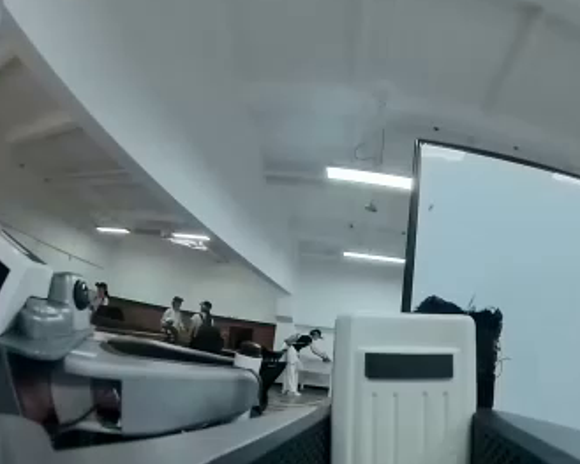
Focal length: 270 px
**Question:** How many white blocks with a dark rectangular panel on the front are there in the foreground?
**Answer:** There is one white block with a dark rectangular panel.

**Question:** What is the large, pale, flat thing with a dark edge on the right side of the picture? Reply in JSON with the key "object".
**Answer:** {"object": "a large pale panel with a dark frame"}

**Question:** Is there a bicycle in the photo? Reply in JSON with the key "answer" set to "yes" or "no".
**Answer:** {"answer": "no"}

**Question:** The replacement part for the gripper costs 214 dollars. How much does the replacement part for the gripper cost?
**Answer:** The replacement part for the gripper costs 214 dollars.

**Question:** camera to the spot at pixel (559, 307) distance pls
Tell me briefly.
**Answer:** Roughly 38 cm.

